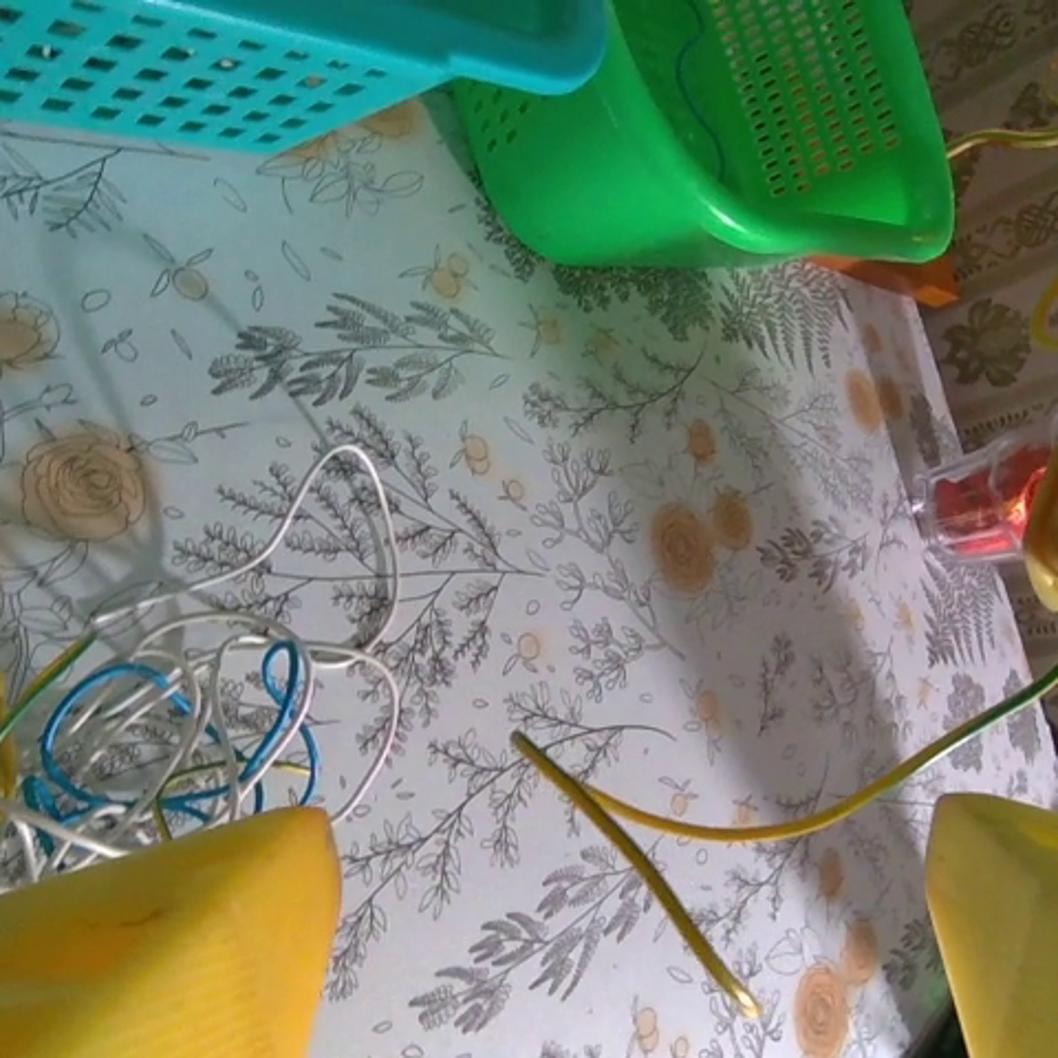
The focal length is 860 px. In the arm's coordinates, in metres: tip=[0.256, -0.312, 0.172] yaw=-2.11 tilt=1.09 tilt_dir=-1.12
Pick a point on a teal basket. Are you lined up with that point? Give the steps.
Teal basket: at (247, 76)
Going straight down, the gripper lands at: (140, 867)
Offset right in the image ≈ -0.030 m (measured parallel to the ground, though from here the point appears right of the landing spot)
Offset up in the image ≈ 0.167 m
Image right, in the arm's axes = (cos(yaw), sin(yaw)) = (cos(-2.11), sin(-2.11)) = (-0.513, -0.858)
Image up, in the arm's axes = (-sin(yaw), cos(yaw)) = (0.858, -0.513)
Move = offset right × image right + offset up × image up = -0.030 × (-0.513, -0.858) + 0.167 × (0.858, -0.513) = (0.159, -0.060) m
Target = tip + move = (0.256, -0.312) + (0.159, -0.060) = (0.415, -0.372) m
Length of the move = √(0.159² + (-0.060)²) = 0.170 m
Lined up (within 0.02 m)? 0.170 ≥ 0.02, so no
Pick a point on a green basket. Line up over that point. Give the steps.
Green basket: at (743, 131)
Going straight down, the gripper lands at: (140, 867)
Offset right in the image ≈ 0.223 m
Offset up in the image ≈ 0.369 m
Image right, in the arm's axes = (cos(yaw), sin(yaw)) = (cos(-2.11), sin(-2.11)) = (-0.513, -0.858)
Image up, in the arm's axes = (-sin(yaw), cos(yaw)) = (0.858, -0.513)
Move = offset right × image right + offset up × image up = 0.223 × (-0.513, -0.858) + 0.369 × (0.858, -0.513) = (0.202, -0.381) m
Target = tip + move = (0.256, -0.312) + (0.202, -0.381) = (0.458, -0.693) m
Length of the move = √(0.202² + (-0.381)²) = 0.431 m
Lined up to begin with (within 0.02 m)? 0.431 ≥ 0.02, so no
